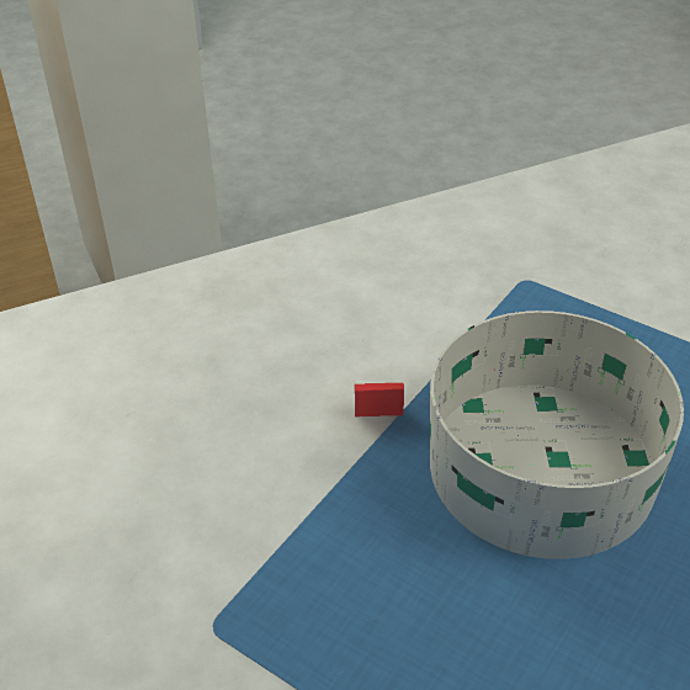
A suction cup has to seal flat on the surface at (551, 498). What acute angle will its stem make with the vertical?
89 deg

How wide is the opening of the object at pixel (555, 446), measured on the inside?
246 mm

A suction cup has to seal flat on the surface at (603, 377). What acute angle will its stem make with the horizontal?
3 deg

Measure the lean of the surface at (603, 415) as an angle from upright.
90 deg

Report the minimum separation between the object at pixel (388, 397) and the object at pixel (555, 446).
43 mm

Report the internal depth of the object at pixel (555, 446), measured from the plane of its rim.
108 mm

